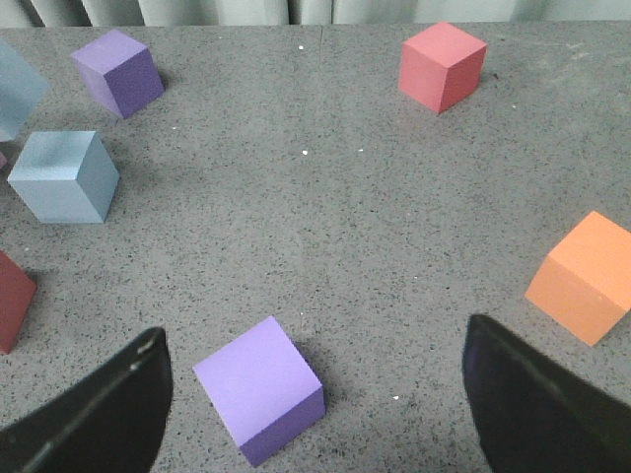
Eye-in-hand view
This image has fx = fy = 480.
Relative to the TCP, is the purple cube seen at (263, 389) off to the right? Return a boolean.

false

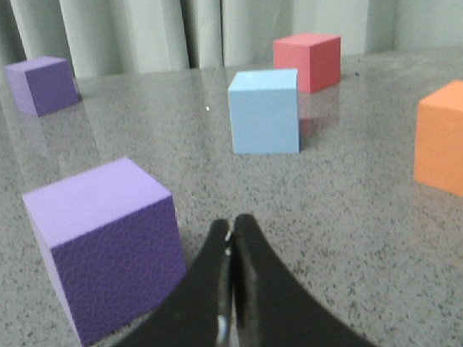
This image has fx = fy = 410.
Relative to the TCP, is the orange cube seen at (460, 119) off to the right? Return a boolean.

true

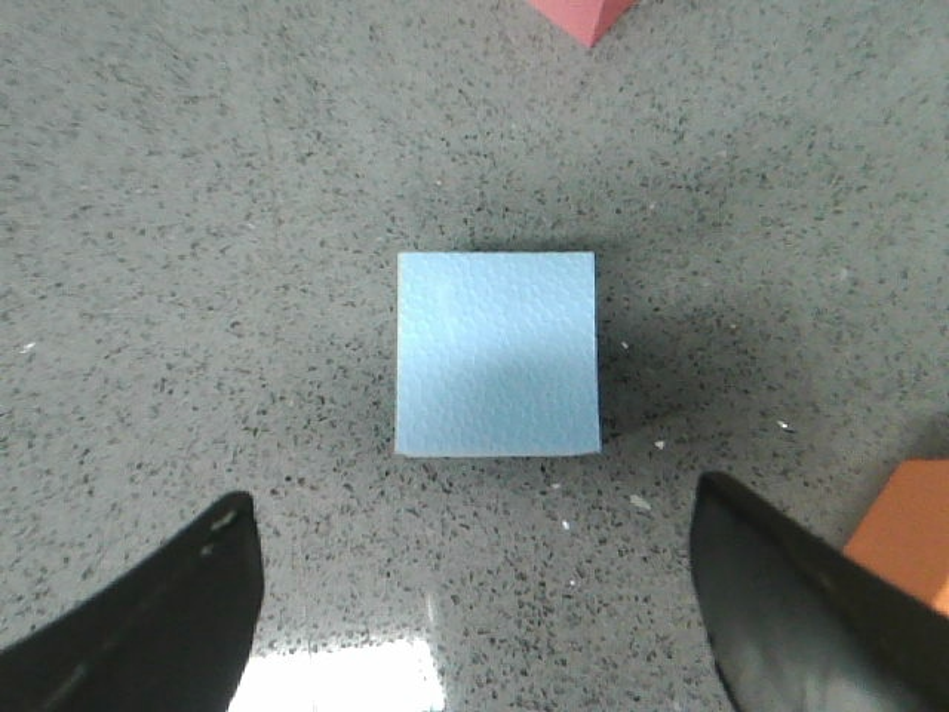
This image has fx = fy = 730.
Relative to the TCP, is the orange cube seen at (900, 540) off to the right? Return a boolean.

true

